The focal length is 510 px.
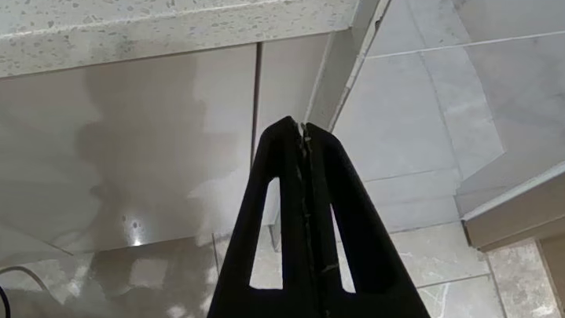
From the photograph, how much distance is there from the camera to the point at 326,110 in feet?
1.463

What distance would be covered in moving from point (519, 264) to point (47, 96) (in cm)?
110.0

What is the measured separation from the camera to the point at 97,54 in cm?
29.9

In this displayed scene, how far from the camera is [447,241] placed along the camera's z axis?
1.184 m

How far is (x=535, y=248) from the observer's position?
1173 mm

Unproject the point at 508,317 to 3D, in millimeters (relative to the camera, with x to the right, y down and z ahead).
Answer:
(491, 347, 1124)

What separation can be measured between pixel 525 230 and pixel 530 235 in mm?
17

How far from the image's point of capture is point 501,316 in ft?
3.732

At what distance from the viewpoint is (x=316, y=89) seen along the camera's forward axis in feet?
1.469

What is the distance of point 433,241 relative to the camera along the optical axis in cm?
118.4

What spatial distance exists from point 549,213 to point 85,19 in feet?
2.791

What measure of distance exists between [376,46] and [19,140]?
0.323 m

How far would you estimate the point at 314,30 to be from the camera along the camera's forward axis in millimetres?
323

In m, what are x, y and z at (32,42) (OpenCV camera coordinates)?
(-0.140, -0.066, 0.275)

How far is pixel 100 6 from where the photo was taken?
28.0 centimetres

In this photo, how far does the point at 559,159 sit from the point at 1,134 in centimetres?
75.1

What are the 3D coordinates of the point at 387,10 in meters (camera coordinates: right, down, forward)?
(0.060, -0.084, 0.291)
